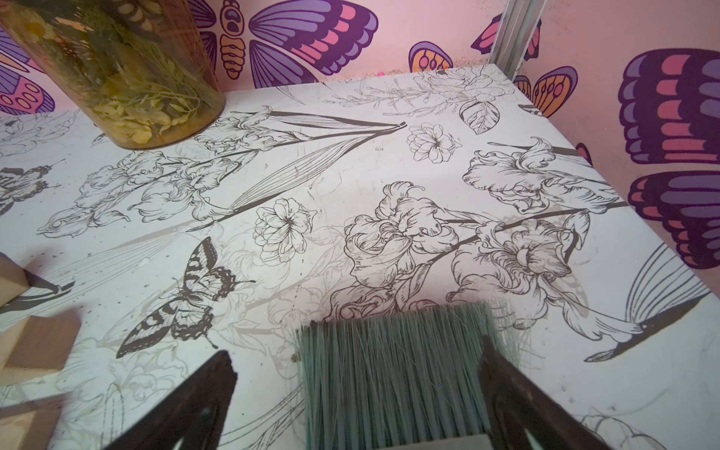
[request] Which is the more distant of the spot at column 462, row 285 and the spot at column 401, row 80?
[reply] spot at column 401, row 80
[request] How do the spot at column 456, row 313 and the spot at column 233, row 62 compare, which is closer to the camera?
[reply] spot at column 456, row 313
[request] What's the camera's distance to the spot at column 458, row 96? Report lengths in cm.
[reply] 33.4
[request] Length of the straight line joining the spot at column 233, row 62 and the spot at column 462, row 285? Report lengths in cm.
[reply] 40.8
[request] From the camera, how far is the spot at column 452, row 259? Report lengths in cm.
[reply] 19.7
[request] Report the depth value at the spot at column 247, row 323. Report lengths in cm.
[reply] 17.6
